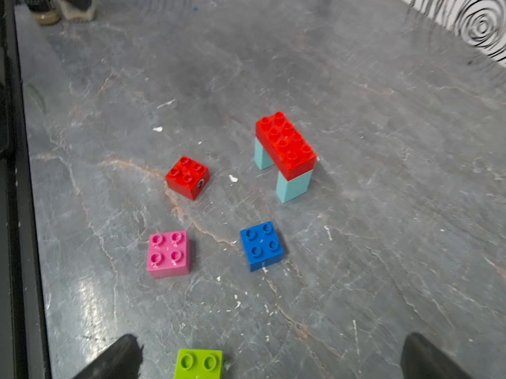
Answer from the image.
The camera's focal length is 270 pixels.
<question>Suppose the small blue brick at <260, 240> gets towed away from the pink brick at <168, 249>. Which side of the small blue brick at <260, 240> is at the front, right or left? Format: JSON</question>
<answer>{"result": "right"}</answer>
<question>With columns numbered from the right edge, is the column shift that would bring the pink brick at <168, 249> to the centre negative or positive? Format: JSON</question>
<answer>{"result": "negative"}</answer>
